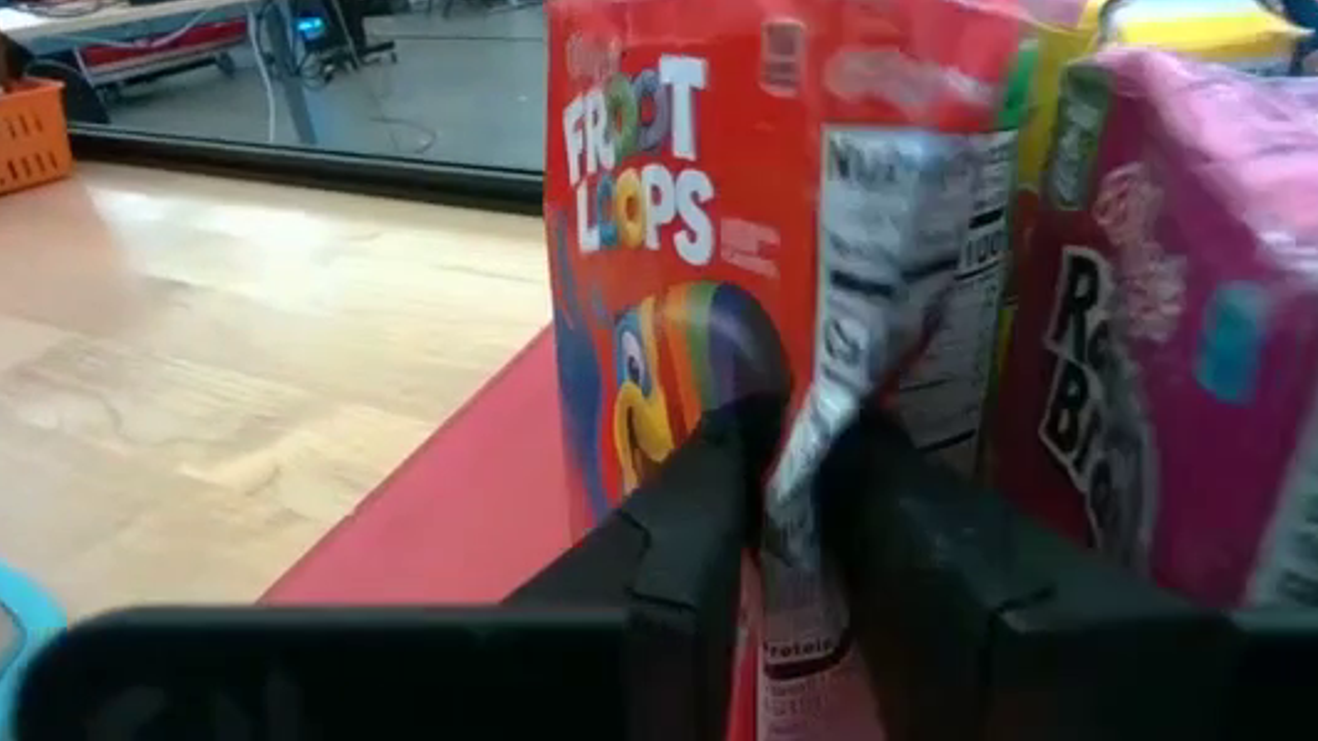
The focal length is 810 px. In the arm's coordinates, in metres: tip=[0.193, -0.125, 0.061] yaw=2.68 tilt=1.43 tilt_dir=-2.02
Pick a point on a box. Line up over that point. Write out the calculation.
Box: pixel (1249, 372)
Spot straight below the gripper: (782, 441)
Gap right in the picture: about 0.040 m
Gap up in the picture: about -0.028 m (measured parallel to the ground, though from here the point appears above the landing spot)
Picture right, in the arm's axes = (cos(yaw), sin(yaw)) = (cos(2.68), sin(2.68)) = (-0.895, 0.445)
Picture up, in the arm's axes = (-sin(yaw), cos(yaw)) = (-0.445, -0.895)
Move = gap right * picture right + gap up * picture up = 0.040 * (-0.895, 0.445) + (-0.028) * (-0.445, -0.895) = (-0.023, 0.043) m
Target = tip + move = (0.193, -0.125) + (-0.023, 0.043) = (0.170, -0.082) m
Distance to move = sqrt((-0.023)^2 + 0.043^2) = 0.049 m
Lined up before moving (within 0.02 m)? 0.049 >= 0.02, so no
